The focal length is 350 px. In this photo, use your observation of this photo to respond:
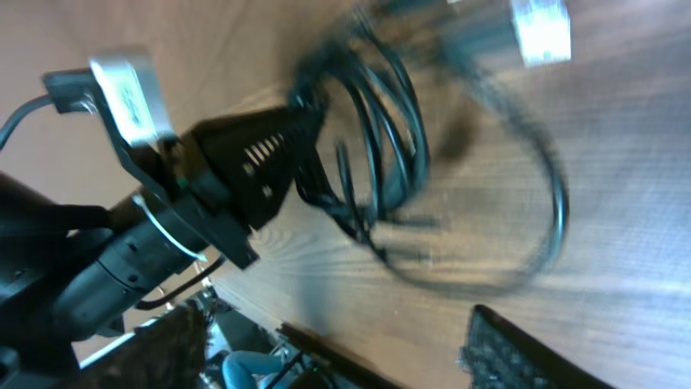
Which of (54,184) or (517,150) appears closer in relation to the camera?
(517,150)

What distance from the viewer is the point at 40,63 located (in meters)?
0.739

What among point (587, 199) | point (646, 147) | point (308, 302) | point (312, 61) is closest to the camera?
point (646, 147)

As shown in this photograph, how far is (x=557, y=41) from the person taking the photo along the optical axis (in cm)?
15.4

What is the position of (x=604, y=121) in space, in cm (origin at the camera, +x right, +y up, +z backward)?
(11.7, 3.2, -15.5)

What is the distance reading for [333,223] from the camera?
358 millimetres

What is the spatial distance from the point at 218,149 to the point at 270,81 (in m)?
0.147

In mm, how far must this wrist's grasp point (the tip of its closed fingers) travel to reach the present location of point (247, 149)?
143

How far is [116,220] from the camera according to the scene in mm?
210

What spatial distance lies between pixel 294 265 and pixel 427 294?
226mm

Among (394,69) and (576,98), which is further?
(394,69)

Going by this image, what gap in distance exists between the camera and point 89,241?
207 mm

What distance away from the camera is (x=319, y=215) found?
0.371 m

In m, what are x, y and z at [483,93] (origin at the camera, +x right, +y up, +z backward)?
(0.076, 0.054, -0.189)

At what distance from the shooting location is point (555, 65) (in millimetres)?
159

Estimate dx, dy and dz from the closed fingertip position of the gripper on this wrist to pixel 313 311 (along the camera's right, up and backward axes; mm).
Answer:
(-41, -135, -405)

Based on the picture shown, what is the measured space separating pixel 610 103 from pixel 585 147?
2.2 cm

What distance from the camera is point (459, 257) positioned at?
253 mm

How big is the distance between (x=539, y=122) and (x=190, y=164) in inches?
7.34

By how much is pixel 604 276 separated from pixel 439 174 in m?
0.105

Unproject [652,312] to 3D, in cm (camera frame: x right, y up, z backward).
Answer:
(15.7, -6.1, -17.5)

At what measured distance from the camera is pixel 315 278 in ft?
1.470

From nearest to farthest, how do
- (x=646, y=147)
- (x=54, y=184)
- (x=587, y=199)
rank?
(x=646, y=147) → (x=587, y=199) → (x=54, y=184)

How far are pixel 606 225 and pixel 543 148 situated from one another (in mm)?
48

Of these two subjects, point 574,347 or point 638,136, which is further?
point 574,347

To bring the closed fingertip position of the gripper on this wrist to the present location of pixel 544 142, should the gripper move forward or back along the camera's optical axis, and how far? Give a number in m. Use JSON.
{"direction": "forward", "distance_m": 0.082}

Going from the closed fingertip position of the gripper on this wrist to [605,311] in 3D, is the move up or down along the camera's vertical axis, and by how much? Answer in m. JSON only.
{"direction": "down", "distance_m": 0.031}
